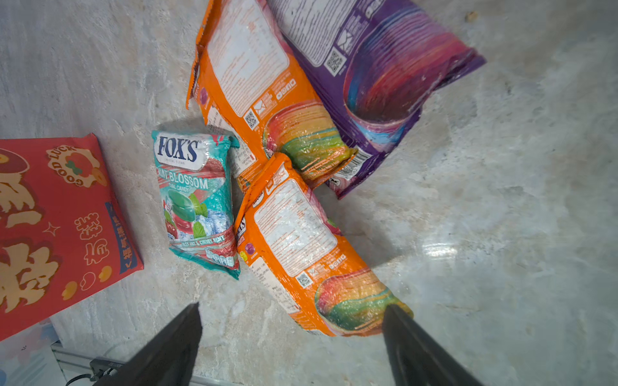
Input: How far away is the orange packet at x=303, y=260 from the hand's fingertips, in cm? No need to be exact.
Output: 8 centimetres.
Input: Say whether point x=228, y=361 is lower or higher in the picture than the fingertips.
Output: In the picture, point x=228, y=361 appears lower than the fingertips.
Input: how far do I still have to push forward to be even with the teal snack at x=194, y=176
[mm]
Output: 137 millimetres.
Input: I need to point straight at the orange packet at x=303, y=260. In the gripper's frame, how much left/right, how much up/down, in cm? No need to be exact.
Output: 1 centimetre right; 4 centimetres down.
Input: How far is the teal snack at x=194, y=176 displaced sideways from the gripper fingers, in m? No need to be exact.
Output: 0.09 metres left.
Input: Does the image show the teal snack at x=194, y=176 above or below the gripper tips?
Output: In the image, the teal snack at x=194, y=176 is above the gripper tips.
